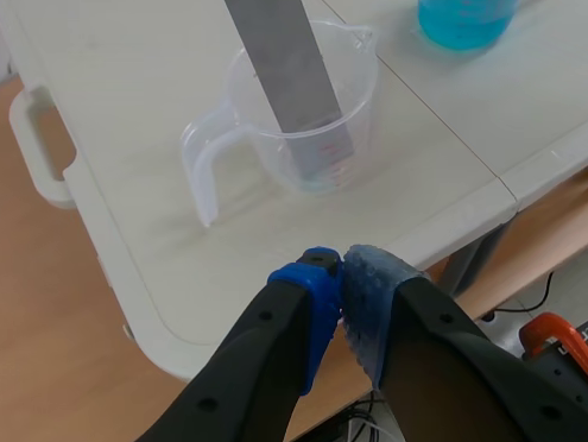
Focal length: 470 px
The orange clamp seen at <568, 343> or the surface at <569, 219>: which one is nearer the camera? The orange clamp seen at <568, 343> sits closer.
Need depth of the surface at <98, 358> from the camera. About 0.523 m from the camera.
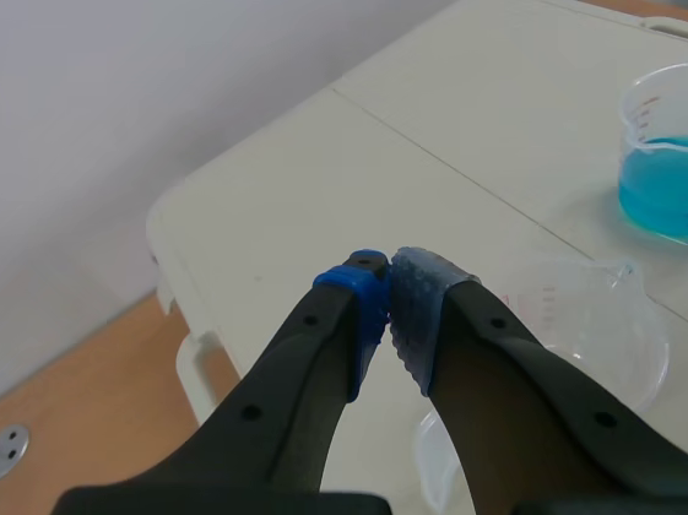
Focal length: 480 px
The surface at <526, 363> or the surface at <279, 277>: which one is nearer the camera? The surface at <526, 363> sits closer.
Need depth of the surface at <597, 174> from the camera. About 0.383 m from the camera.
